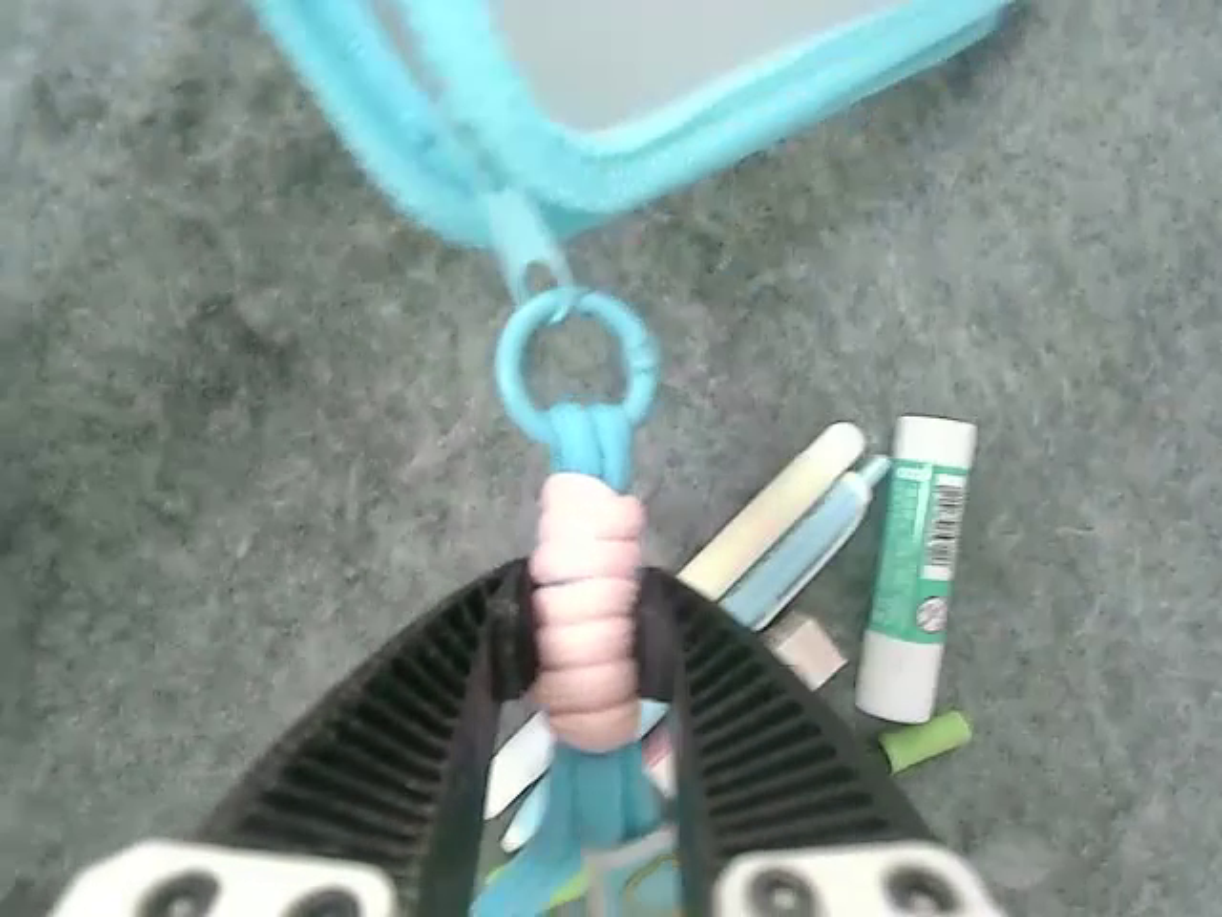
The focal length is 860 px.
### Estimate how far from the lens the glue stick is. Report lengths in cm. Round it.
23

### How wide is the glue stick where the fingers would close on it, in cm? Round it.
2

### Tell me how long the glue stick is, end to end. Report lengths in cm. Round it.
8

